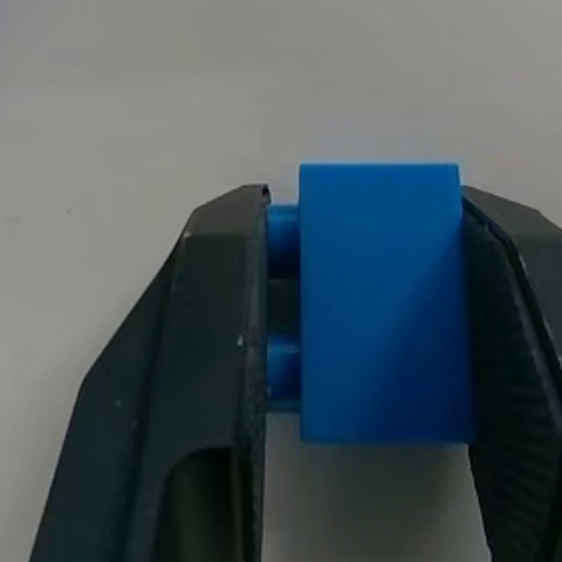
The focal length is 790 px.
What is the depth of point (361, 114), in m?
0.118
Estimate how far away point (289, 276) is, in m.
0.090
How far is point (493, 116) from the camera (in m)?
0.115
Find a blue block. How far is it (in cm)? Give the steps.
Position in the image: (387, 379)
Edges: (384, 166), (387, 443)
Size in pixels = √((387 - 384)² + (443 - 166)²) = 277 px
Real size ≈ 2.9 cm
Depth = focal length × real size / size in pixels = 790 × 2.9 / 277 = 8.3 cm
